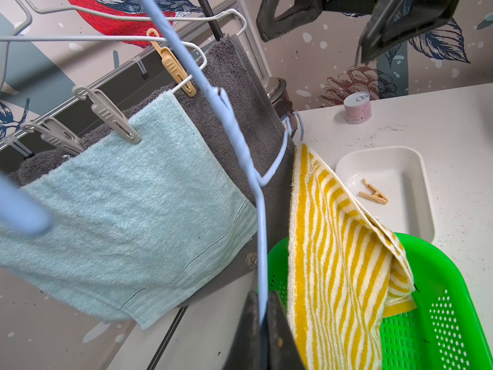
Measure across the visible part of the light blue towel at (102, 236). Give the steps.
True size ~ 30.4 cm
Endpoints: (36, 285), (214, 157)
Apparent size = sqrt((214 - 36)**2 + (285 - 157)**2) = 219 px
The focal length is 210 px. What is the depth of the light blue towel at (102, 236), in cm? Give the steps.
Depth = focal length * true size / apparent size = 210 * 30.4 / 219 = 29.2 cm
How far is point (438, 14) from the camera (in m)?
0.122
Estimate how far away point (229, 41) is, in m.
0.258
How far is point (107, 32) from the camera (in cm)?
48.7
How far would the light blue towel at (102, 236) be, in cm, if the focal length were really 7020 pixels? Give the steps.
Depth = focal length * true size / apparent size = 7020 * 30.4 / 219 = 974.5 cm
